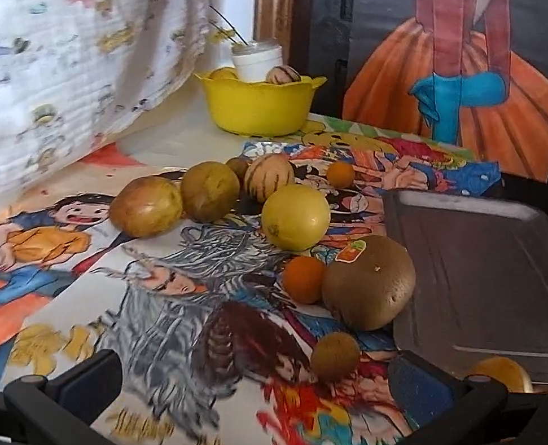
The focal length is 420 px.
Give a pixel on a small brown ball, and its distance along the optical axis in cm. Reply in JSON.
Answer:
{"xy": [335, 355], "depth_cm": 21.6}

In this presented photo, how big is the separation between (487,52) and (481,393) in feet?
3.402

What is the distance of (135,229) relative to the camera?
0.329m

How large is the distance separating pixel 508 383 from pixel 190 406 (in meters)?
0.152

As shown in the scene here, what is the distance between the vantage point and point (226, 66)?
0.725 meters

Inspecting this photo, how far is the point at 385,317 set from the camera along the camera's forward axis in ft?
0.803

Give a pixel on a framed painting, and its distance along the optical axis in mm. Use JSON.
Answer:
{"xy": [467, 19], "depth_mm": 855}

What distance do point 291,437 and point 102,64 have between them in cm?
40.3

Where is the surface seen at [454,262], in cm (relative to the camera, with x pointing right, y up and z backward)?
(16.3, -3.4, -35.2)

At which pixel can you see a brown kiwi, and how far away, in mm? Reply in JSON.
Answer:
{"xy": [368, 283], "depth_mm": 243}

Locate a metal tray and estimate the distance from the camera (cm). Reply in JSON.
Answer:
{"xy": [500, 278], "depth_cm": 33.1}

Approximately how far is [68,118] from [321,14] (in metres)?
0.760

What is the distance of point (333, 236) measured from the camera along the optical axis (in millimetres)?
385

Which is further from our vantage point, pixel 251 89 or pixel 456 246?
pixel 251 89

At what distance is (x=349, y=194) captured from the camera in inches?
19.10

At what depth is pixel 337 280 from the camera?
0.252 meters

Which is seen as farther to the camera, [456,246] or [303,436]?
[456,246]

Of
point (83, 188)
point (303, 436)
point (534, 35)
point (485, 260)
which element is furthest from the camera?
point (534, 35)

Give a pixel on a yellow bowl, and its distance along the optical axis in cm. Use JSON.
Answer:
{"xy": [259, 104], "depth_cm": 62.7}

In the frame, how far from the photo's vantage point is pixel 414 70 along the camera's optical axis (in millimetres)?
940

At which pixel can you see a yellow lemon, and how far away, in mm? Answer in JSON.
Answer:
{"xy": [296, 218], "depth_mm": 330}

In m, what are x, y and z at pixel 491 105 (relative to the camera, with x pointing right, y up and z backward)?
(0.550, 0.303, -0.929)

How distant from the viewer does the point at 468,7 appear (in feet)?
2.759
